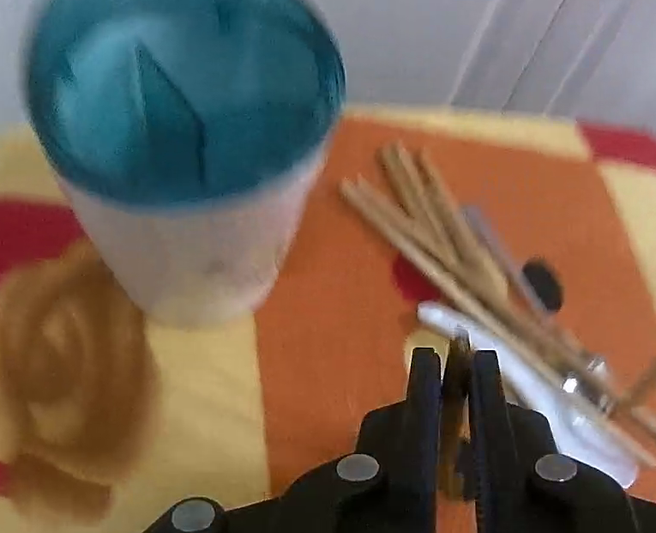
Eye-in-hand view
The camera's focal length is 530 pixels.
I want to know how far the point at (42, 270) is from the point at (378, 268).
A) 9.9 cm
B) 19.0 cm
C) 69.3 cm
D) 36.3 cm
B) 19.0 cm

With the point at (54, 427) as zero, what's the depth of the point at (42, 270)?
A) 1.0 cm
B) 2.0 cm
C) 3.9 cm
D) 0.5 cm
C) 3.9 cm

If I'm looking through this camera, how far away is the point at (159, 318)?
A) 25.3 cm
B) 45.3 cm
A) 25.3 cm

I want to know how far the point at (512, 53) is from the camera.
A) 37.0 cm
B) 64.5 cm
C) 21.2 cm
B) 64.5 cm

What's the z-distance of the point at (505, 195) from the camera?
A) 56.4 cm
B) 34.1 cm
B) 34.1 cm

